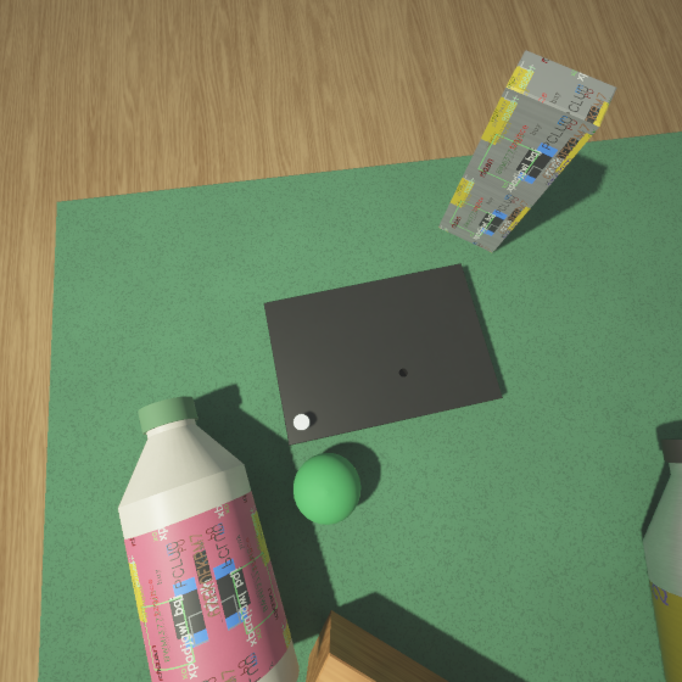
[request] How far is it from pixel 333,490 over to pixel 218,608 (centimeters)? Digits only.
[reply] 7.4
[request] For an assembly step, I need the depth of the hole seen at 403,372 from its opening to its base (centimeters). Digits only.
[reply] 0.9
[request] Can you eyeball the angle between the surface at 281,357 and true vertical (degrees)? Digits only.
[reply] 90
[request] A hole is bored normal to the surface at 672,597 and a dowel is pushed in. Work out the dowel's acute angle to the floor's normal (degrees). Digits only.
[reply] 82
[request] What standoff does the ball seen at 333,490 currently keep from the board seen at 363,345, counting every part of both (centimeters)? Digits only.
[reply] 0.9
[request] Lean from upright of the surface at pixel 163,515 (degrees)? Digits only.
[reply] 90
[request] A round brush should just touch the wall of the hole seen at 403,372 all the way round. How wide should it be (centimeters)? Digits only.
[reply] 0.6
